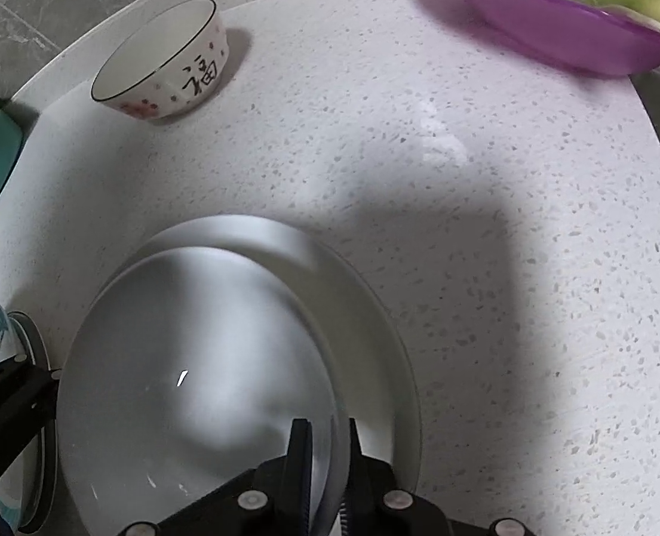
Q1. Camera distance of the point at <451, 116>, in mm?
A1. 187

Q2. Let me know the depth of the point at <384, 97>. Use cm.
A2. 20.3

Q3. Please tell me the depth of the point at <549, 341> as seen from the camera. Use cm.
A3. 13.6

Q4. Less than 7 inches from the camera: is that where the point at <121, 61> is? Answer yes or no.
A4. No

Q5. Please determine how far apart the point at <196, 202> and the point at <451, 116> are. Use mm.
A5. 159

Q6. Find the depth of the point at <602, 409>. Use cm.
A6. 11.9

